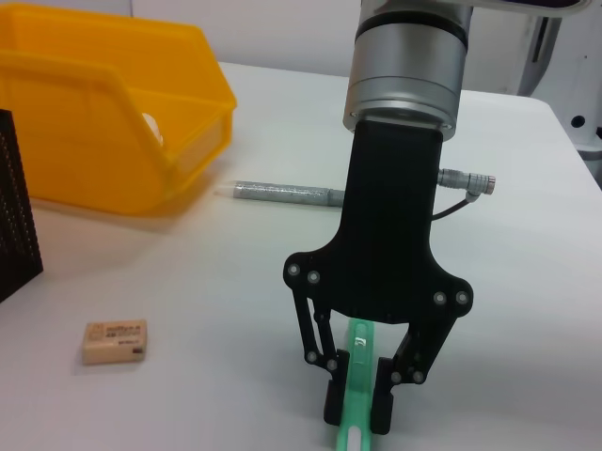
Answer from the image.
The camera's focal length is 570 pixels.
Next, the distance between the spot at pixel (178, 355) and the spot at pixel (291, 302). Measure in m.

0.083 m

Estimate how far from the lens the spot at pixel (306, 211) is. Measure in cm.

47.5 cm

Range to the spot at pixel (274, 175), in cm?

53.0 cm

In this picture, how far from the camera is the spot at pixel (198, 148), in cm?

45.6 cm

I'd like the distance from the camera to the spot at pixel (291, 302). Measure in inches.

14.7 in

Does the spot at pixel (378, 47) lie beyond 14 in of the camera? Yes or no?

No

